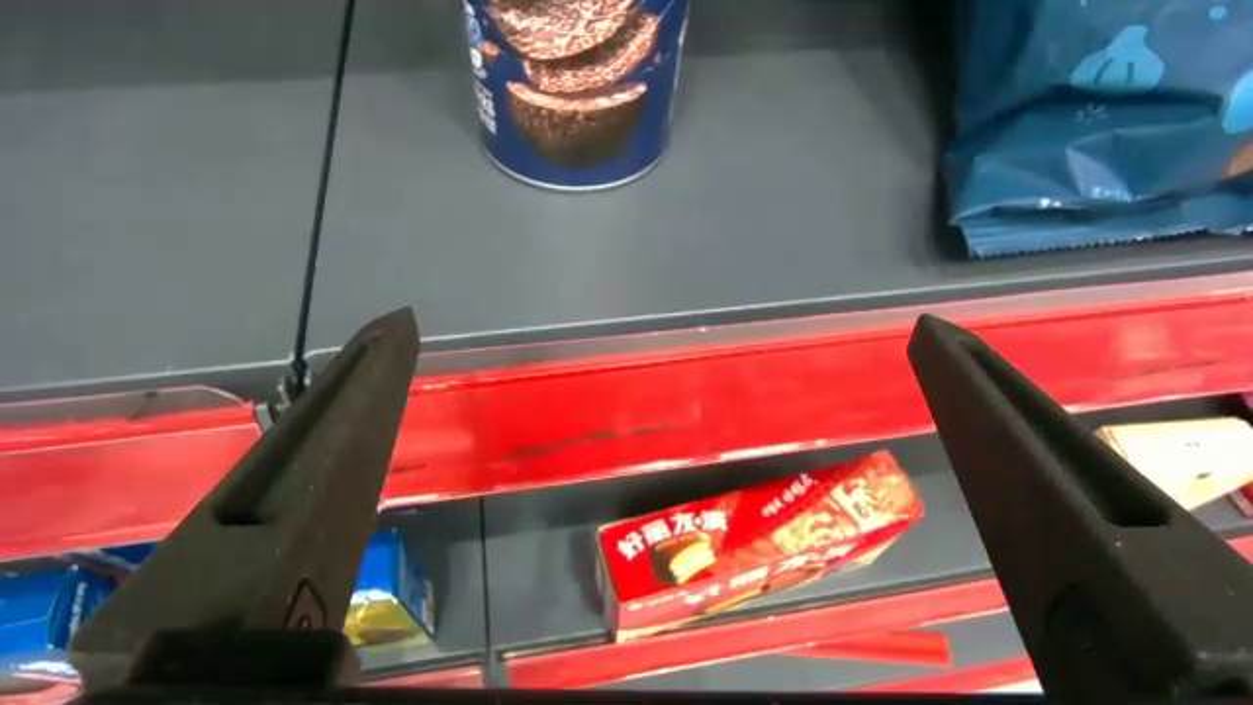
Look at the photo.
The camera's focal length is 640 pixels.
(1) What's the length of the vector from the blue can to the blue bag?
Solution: 15.0 cm.
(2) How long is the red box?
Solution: 23.8 cm.
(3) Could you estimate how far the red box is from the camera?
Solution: 45.3 cm.
